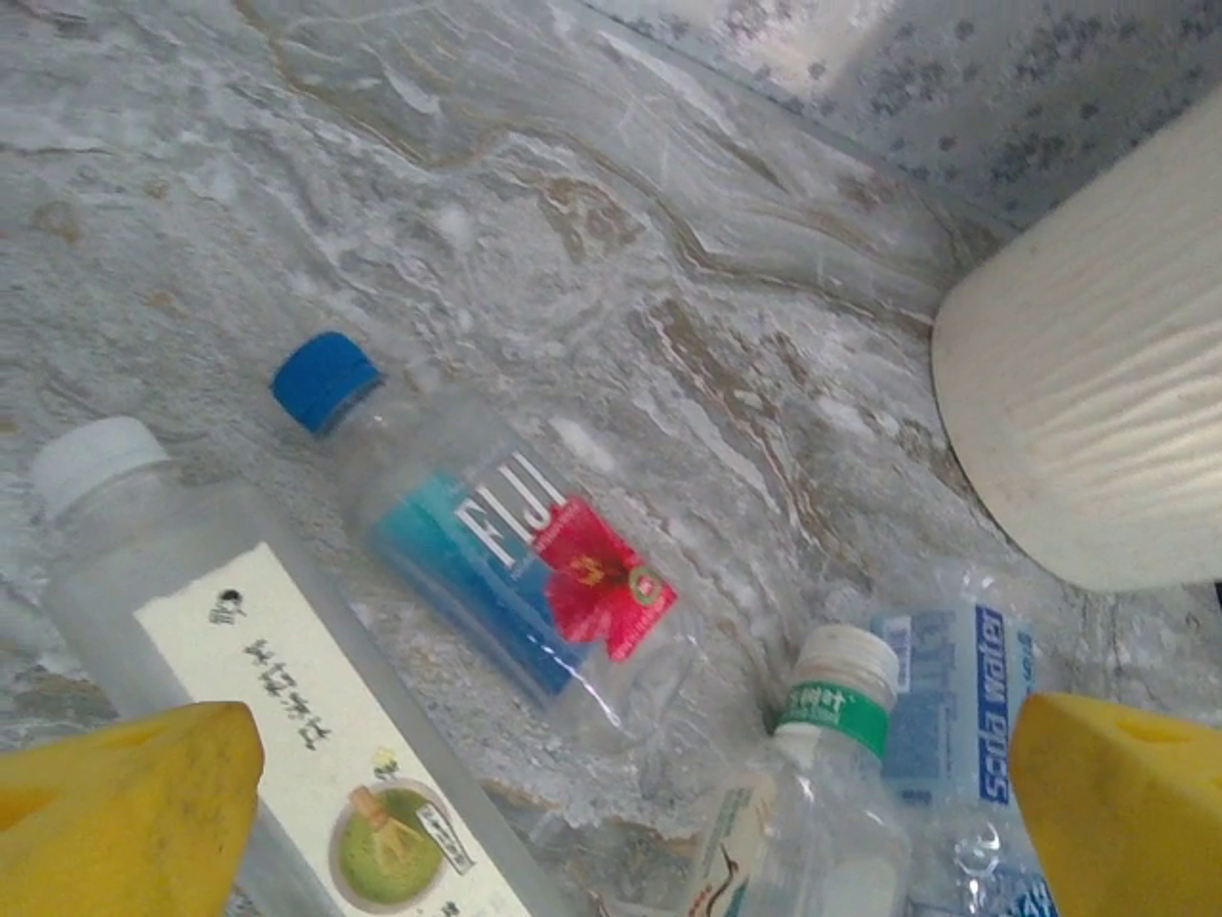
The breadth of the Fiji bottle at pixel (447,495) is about 6 centimeters.
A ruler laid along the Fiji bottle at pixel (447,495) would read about 16 centimeters.
